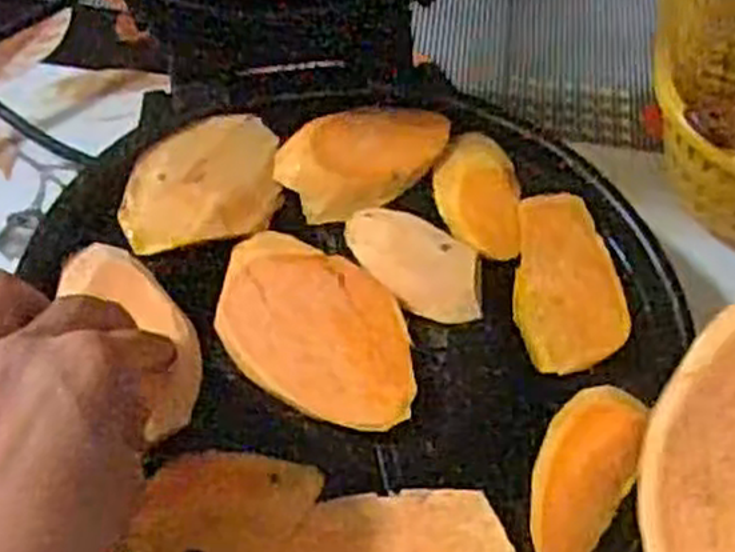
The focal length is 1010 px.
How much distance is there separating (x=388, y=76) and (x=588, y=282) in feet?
0.487

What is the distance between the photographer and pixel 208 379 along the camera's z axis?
41.4cm

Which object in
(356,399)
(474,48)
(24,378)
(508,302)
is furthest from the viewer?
(474,48)

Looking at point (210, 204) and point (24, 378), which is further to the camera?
point (210, 204)

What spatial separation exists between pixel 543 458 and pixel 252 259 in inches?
5.76

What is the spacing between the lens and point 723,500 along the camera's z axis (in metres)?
0.298

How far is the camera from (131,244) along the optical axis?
0.443 m

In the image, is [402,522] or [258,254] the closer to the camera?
[402,522]

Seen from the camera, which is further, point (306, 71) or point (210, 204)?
point (306, 71)

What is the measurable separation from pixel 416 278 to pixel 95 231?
0.144m

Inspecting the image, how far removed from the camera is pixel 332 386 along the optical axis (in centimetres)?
40.7

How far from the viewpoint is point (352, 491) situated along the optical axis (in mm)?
388

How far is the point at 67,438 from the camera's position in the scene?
0.293 metres

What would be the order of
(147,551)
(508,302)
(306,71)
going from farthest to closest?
1. (306,71)
2. (508,302)
3. (147,551)

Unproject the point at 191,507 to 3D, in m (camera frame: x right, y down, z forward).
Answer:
(-0.065, 0.086, 0.374)

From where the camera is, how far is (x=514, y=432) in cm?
41.0

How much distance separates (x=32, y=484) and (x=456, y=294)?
0.216m

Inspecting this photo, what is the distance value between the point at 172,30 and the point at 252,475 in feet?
0.712

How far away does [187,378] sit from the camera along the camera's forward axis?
16.03 inches

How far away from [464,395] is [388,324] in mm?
43

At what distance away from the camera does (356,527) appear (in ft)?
1.243

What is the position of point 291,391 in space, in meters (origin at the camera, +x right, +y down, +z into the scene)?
(-0.030, 0.046, 0.405)

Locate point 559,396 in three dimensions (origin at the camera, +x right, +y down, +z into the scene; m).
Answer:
(0.080, 0.050, 0.420)
